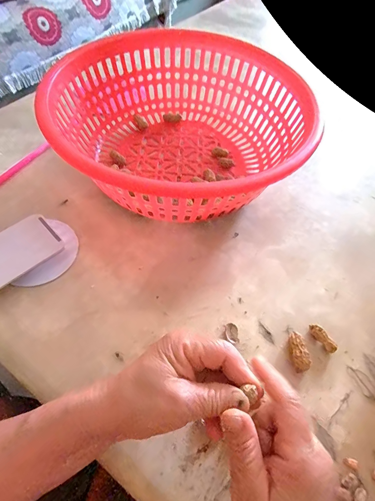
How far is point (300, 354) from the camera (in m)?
0.30
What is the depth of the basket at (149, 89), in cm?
42.3
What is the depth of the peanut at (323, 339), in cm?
31.7
